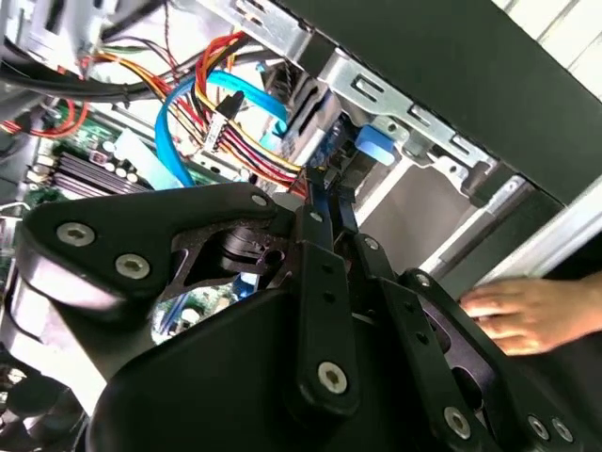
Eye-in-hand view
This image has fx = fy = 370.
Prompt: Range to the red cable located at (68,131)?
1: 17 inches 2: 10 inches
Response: 2: 10 inches

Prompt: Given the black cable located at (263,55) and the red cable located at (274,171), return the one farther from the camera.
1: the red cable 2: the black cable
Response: 2: the black cable

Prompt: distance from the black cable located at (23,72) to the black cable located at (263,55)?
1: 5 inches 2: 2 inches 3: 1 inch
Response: 1: 5 inches

